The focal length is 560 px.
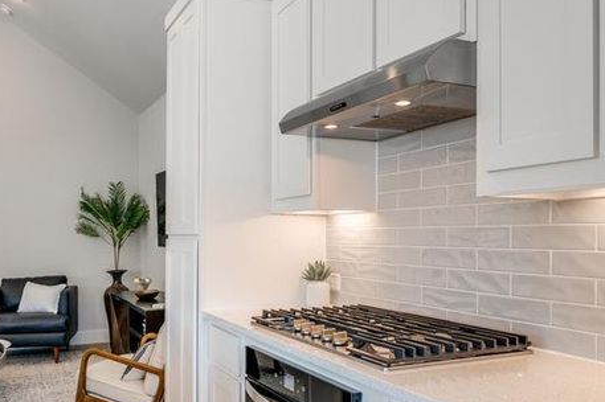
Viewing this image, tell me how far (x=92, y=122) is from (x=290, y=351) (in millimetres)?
5502

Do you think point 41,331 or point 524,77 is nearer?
point 524,77

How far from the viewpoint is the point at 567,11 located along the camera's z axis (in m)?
1.36

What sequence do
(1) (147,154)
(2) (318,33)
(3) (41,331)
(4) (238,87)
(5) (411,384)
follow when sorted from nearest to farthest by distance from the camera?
(5) (411,384), (2) (318,33), (4) (238,87), (3) (41,331), (1) (147,154)

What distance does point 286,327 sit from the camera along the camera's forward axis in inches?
80.3

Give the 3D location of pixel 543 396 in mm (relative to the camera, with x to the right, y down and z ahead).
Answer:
(542, 444, 1261)

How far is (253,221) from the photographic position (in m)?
2.74

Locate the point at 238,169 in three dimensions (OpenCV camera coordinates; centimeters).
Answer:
(-32, -15, 273)

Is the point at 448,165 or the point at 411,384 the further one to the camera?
the point at 448,165

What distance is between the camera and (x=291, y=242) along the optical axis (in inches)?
111

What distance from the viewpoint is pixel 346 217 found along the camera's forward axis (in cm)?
273

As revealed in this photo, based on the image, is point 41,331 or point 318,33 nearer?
point 318,33

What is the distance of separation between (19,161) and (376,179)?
5036mm

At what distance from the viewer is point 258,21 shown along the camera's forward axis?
281 centimetres

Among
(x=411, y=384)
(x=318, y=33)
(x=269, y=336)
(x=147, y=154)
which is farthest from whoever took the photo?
(x=147, y=154)

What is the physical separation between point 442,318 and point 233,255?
105cm

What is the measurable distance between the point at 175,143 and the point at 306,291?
111 centimetres

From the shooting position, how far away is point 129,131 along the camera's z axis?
672 centimetres

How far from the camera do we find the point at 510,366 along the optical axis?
1544mm

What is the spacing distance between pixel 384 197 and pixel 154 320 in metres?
2.77

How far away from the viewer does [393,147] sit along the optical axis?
2.43 m

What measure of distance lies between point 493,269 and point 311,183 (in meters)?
0.84

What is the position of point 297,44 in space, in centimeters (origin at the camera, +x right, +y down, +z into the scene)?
(-3, -69, 251)
